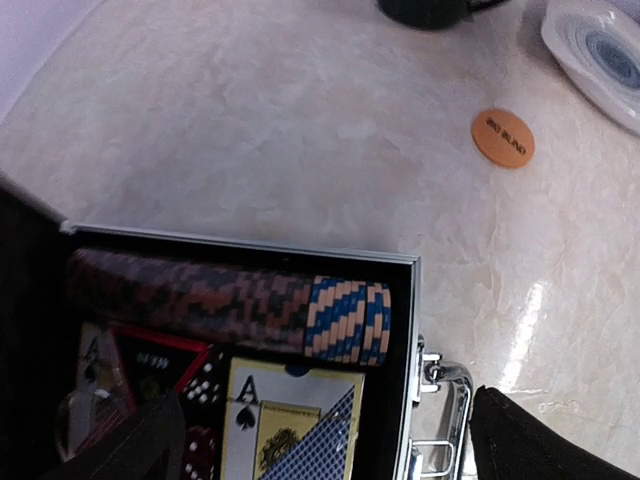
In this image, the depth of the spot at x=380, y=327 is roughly 14.4 cm.
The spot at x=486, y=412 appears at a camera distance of 8.4 cm.
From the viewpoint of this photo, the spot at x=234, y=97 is 24.0 cm away.
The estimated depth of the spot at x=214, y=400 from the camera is 15.8 cm.
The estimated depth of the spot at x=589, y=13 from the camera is 24.8 cm.
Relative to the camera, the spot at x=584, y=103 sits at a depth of 22.6 cm.
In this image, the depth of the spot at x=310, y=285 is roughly 15.5 cm.
